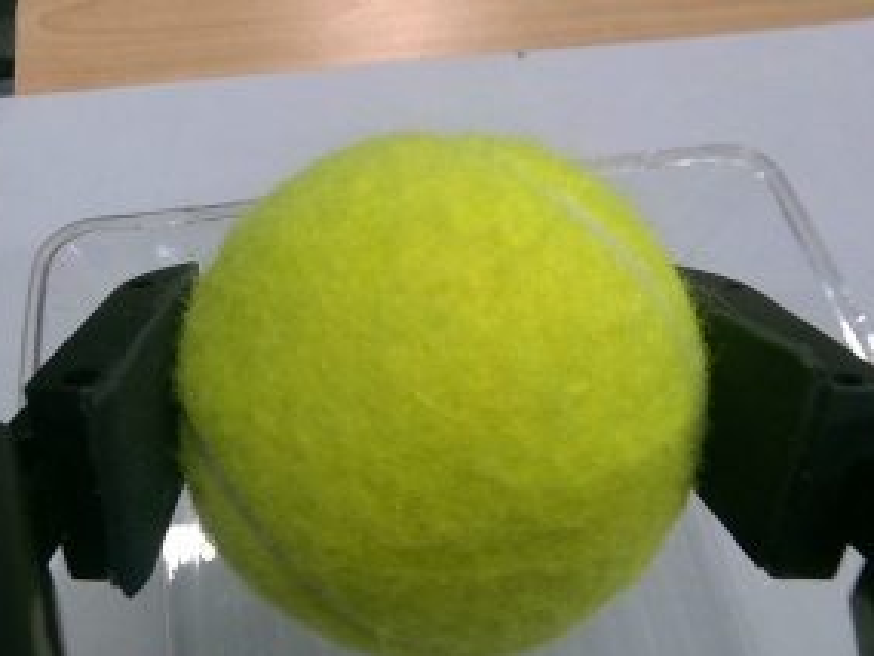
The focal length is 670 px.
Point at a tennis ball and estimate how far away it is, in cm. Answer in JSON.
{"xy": [440, 363], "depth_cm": 7.3}
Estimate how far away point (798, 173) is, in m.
0.25
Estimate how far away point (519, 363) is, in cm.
7.4
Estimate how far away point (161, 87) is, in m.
0.25
